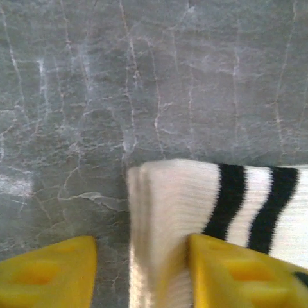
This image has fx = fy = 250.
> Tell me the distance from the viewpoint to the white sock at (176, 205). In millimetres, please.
82 mm.
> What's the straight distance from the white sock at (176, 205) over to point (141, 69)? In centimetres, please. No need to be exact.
5 cm.
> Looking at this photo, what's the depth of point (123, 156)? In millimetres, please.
85 mm.
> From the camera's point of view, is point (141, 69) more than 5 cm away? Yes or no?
Yes.
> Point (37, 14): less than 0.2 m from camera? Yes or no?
Yes.
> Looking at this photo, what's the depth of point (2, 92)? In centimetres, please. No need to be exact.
7 cm.
